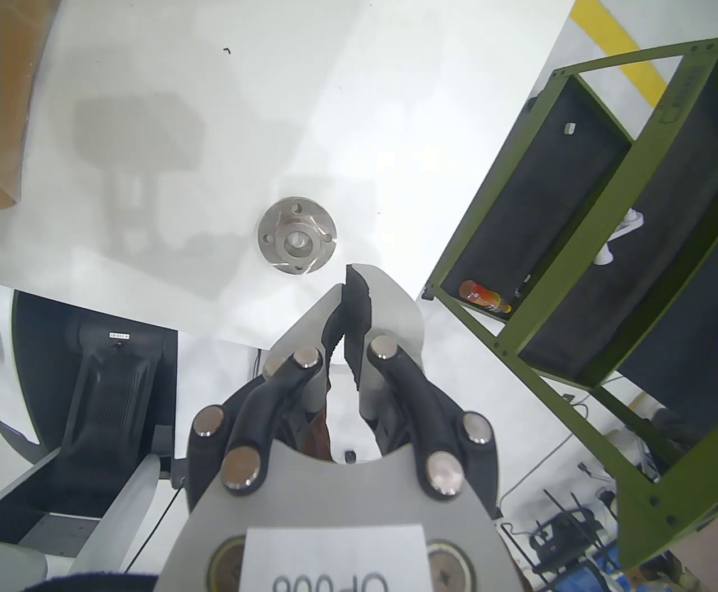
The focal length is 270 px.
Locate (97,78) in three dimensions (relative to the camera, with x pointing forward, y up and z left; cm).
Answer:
(14.0, 12.2, 14.5)

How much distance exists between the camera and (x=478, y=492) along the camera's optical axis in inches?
2.32

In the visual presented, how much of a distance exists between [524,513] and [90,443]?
299.8cm

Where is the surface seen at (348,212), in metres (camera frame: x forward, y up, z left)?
(0.200, 0.057, 0.001)

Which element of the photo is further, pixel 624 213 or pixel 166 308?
pixel 624 213

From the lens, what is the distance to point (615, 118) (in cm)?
66.5

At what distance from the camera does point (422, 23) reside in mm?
155

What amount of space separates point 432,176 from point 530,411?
1.80 m

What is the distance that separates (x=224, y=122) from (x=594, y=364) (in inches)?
35.75

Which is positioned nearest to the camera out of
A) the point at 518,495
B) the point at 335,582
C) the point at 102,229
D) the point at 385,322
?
the point at 335,582

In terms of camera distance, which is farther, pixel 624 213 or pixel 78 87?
pixel 624 213

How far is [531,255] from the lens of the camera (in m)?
0.84

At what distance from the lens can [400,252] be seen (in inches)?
8.74

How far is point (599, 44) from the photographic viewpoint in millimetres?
710

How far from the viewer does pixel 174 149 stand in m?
0.17

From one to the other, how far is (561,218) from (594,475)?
2652 millimetres

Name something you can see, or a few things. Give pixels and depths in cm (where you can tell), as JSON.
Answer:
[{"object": "orange bottle", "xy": [485, 297], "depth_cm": 84.1}, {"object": "green metal rack", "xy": [617, 168]}, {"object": "round metal flange", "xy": [297, 237], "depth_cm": 18.5}]

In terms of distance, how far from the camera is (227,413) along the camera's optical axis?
2.88 inches
